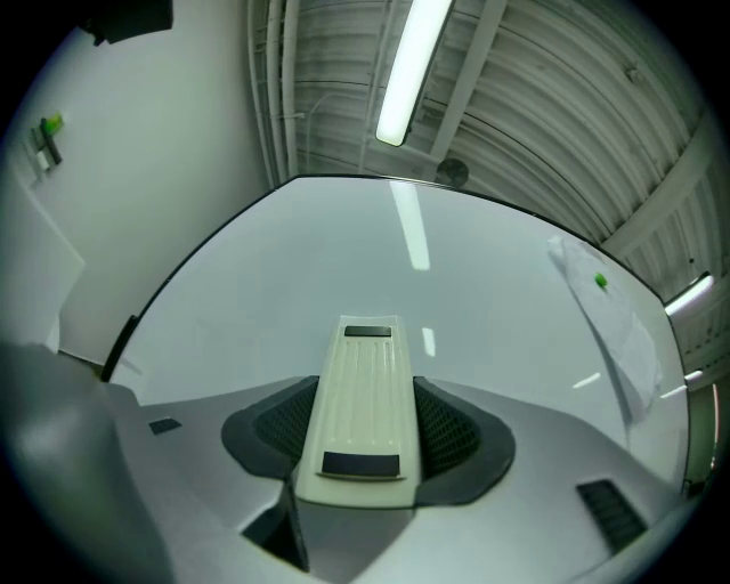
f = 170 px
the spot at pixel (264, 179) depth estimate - 165.7 cm
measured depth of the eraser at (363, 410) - 8.9 cm
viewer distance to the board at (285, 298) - 18.4 cm
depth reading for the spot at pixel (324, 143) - 138.2 cm
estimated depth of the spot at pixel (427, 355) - 13.4 cm
